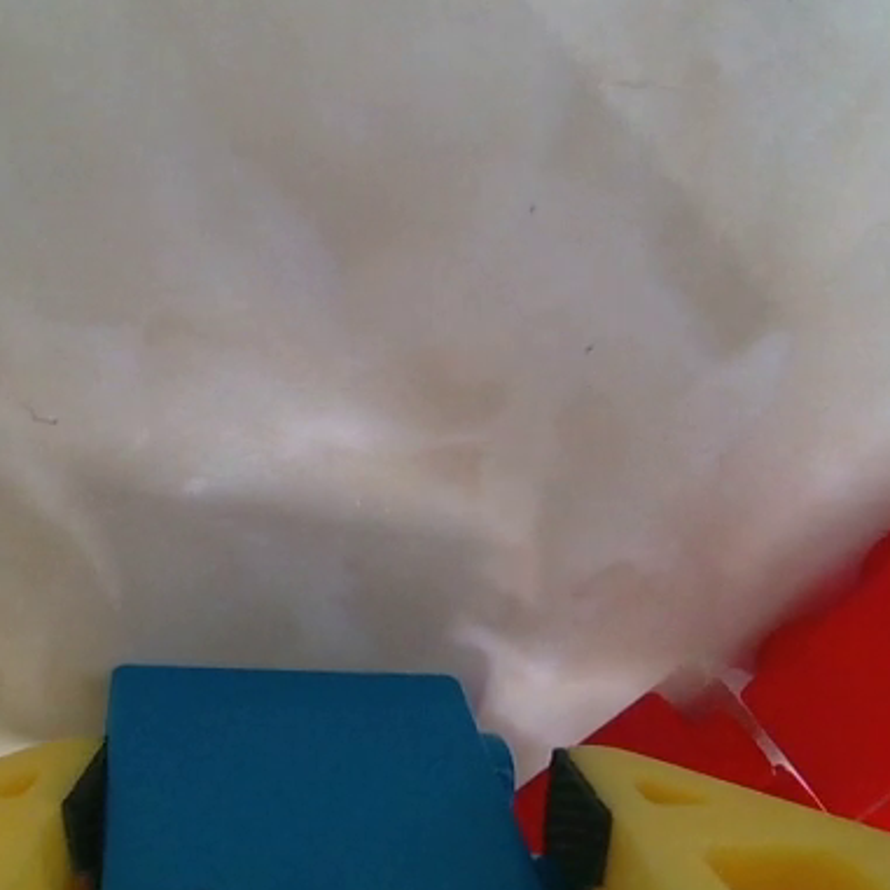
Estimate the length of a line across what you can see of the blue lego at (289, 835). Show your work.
Physical size ≈ 3.8 cm
Edge pixels: (106, 835), (517, 835)
Size in pixels = 517 − 106 = 411 px
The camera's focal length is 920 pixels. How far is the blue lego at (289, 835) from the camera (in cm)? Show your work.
Depth = focal length × physical size ÷ size in pixels = 920 × 3.8 ÷ 411 = 8.5 cm
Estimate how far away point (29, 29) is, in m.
0.066
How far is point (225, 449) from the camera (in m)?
0.086
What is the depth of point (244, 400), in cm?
8.4
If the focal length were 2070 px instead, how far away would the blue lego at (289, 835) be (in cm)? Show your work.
Depth = focal length × physical size ÷ size in pixels = 2070 × 3.8 ÷ 411 = 19.1 cm
